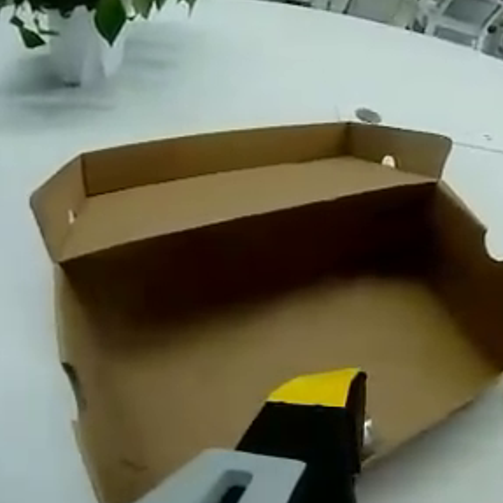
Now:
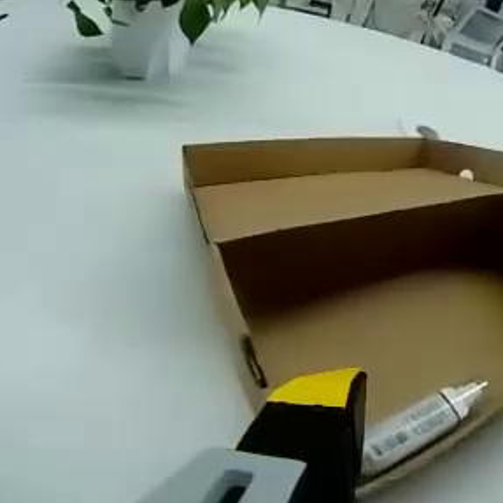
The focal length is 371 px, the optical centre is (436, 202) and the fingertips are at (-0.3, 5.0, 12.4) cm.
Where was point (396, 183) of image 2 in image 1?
[301, 176]
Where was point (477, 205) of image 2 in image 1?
[391, 198]
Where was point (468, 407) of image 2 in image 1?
[371, 435]
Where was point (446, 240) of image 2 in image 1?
[358, 242]
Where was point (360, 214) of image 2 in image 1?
[240, 215]
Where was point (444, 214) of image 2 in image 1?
[352, 210]
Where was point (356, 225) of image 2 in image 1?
[238, 228]
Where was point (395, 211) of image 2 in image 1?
[283, 209]
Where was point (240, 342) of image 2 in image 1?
[67, 370]
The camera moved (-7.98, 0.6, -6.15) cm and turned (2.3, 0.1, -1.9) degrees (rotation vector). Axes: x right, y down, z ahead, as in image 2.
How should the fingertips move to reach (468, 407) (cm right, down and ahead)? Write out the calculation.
Same point in image 1: (371, 435)
Lens distortion: too large to triangulate
Depth ≈ 23.4 cm
Right of the camera ≈ 2.3 cm
Down from the camera ≈ 14.6 cm
From the fingertips = (right, down, depth) - fingertips = (2.3, 14.6, 23.4) - (-0.3, 5.0, 12.4) = (2.6, 9.6, 11.0) cm
Between the fingers? no
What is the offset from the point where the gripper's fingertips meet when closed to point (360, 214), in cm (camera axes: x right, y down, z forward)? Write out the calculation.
Same point in image 1: (240, 215)
Lens distortion: too large to triangulate
Depth ≈ 26.0 cm
Right of the camera ≈ -5.5 cm
Down from the camera ≈ 0.9 cm
From the fingertips = (right, down, depth) - fingertips = (-5.5, 0.9, 26.0) - (-0.3, 5.0, 12.4) = (-5.2, -4.1, 13.6) cm
Between the fingers? no
